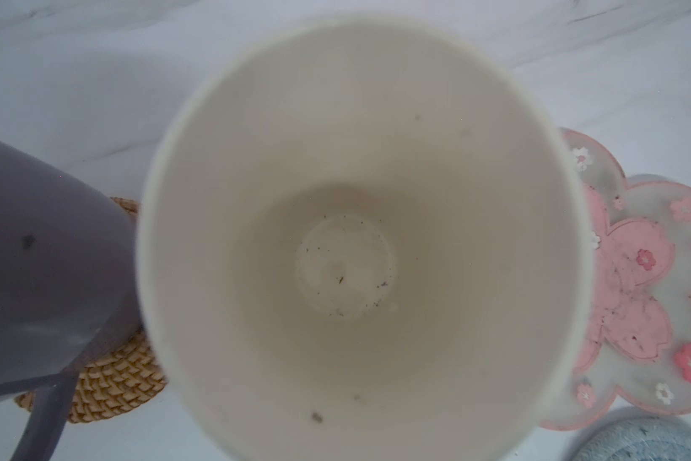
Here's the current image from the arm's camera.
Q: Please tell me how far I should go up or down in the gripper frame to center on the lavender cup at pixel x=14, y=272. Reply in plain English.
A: For the arm to point straight at the lavender cup at pixel x=14, y=272, its up/down shift in the gripper frame is 47 mm up.
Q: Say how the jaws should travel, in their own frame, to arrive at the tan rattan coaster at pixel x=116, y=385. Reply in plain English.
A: The gripper should go 116 mm left, 35 mm down and 38 mm forward.
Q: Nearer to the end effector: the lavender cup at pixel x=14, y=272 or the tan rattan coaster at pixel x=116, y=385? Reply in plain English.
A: Nearer: the lavender cup
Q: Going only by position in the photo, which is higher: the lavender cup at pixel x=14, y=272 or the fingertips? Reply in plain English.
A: In the photo, the lavender cup at pixel x=14, y=272 appears higher than the fingertips.
